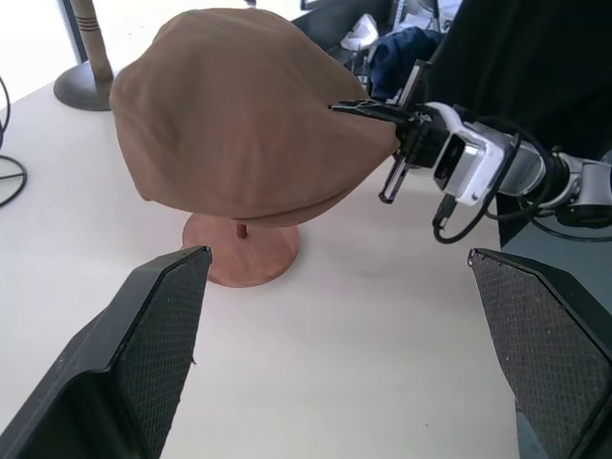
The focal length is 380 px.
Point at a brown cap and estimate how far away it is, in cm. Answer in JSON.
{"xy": [228, 129], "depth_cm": 26.0}
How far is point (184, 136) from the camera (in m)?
0.26
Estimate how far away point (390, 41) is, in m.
1.18
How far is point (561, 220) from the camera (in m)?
0.41
